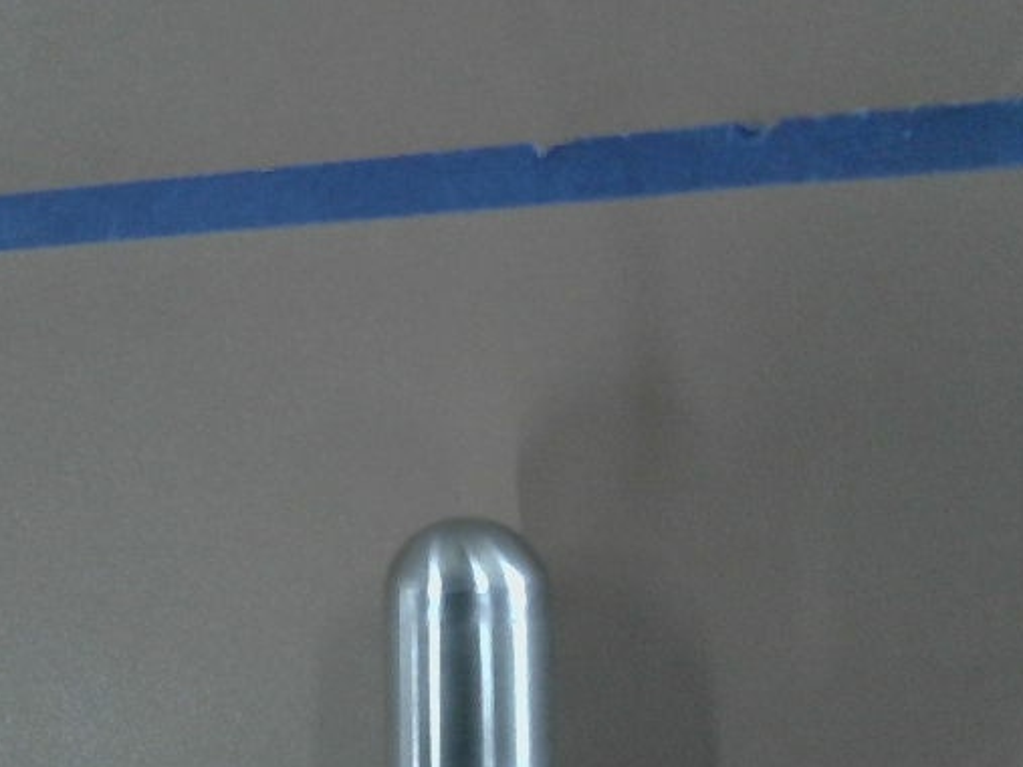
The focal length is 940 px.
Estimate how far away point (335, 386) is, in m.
0.162
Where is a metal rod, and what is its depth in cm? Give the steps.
Location: (469, 582)
Opposite edges: (396, 744), (547, 742)
Size in the image = sqrt((547 - 396)^2 + (744 - 742)^2) = 151 px
Actual size ≈ 2.4 cm
Distance from the camera = focal length * actual size / size in the image = 940 * 2.4 / 151 = 14.9 cm
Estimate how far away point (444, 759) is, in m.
0.141
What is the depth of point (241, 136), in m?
0.158
